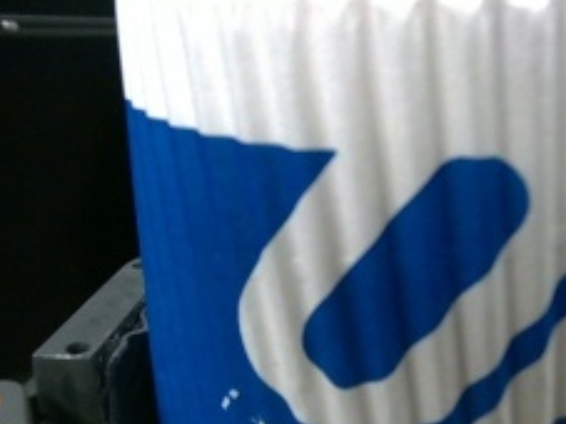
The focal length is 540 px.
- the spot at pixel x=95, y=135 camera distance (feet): 4.3
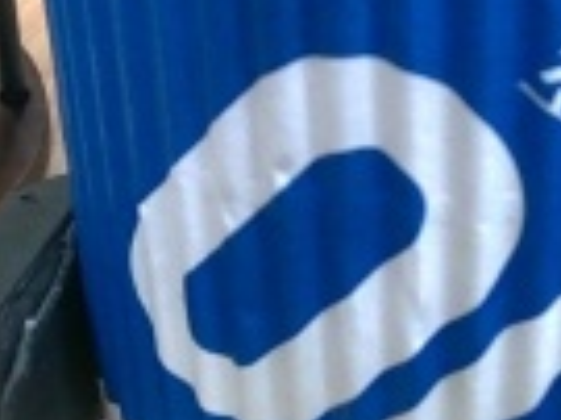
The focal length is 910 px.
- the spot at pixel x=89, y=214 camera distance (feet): 0.2
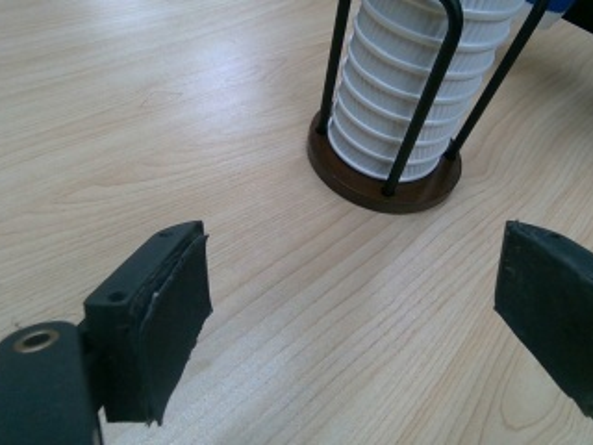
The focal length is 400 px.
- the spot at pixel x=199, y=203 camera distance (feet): 0.8
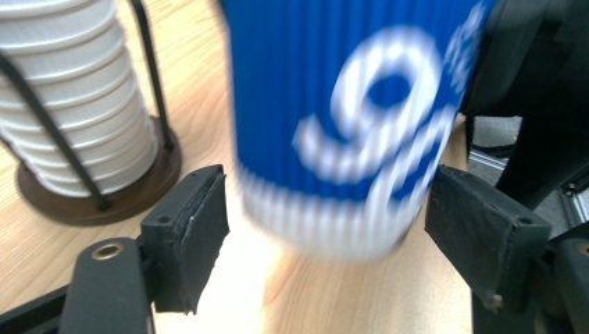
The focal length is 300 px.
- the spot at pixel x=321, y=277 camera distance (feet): 0.7
